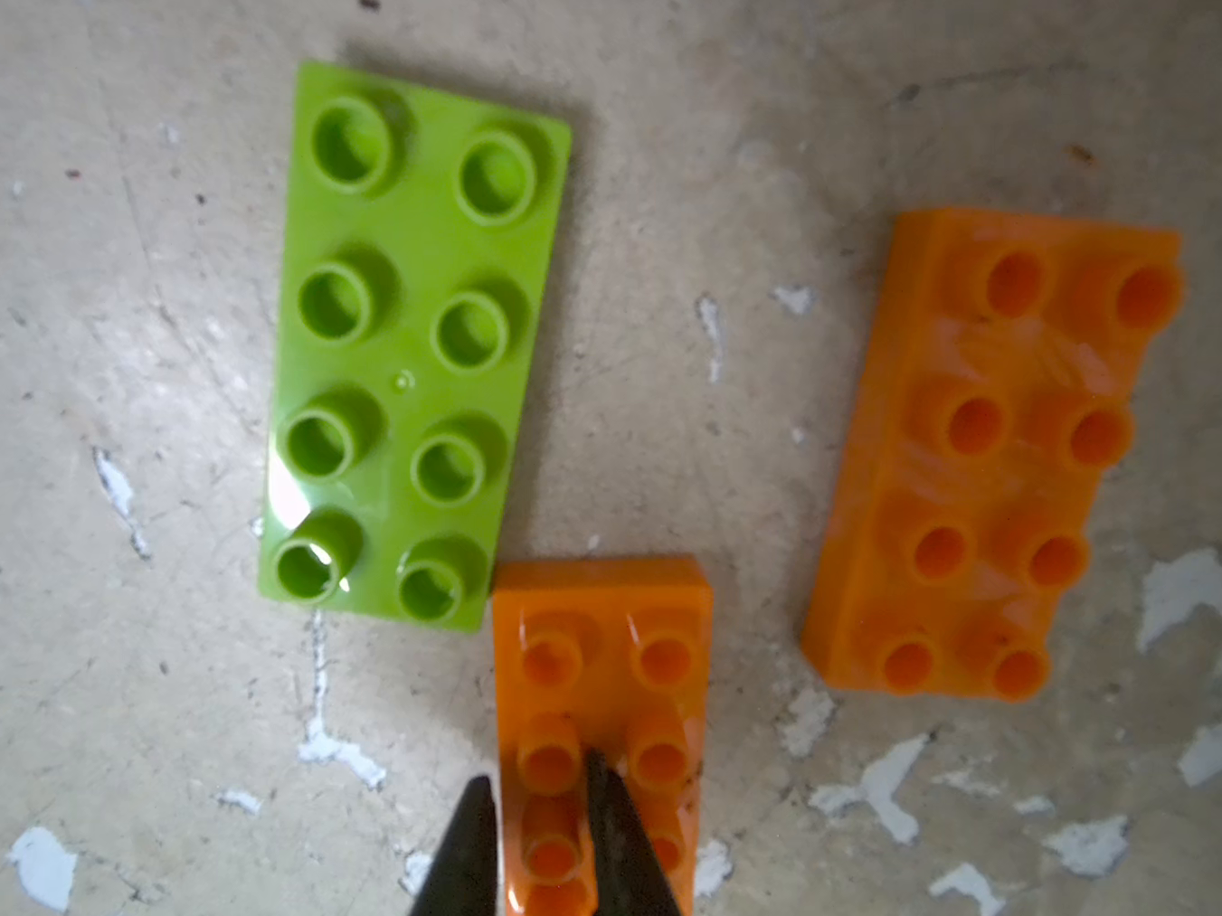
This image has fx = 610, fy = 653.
Seen from the camera, the lime green lego brick at (x=422, y=176) lies at a depth of 3 inches.
Straight-line distance, the lime green lego brick at (x=422, y=176) to the orange brick at (x=1025, y=308): 3 inches.
The range from the camera to the orange brick at (x=1025, y=308) is 3 inches.
